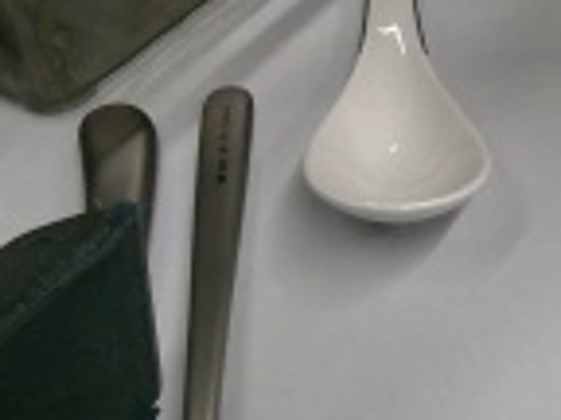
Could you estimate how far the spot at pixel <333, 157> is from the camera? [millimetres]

210 mm.

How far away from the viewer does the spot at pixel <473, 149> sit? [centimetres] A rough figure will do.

20 cm.

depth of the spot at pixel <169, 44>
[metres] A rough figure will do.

0.26 m.

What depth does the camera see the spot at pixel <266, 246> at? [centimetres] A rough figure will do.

20 cm.

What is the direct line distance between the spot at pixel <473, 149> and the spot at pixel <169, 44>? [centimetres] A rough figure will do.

10 cm.

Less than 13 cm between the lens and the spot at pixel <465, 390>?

No.

